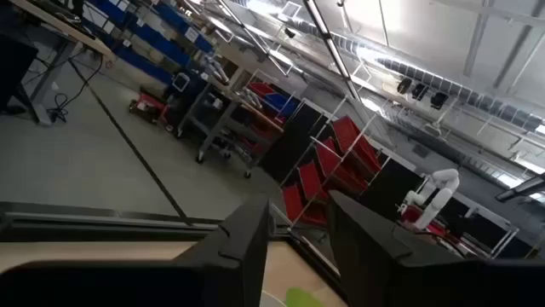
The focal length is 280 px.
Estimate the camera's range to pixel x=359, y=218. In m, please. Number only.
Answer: 0.081
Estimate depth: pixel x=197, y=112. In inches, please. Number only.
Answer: 156.4
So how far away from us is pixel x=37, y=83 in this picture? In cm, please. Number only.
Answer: 210.6
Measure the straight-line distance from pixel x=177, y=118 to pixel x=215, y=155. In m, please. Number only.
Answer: 0.862
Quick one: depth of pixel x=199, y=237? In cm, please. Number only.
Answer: 52.0
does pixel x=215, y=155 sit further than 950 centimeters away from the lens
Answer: No.
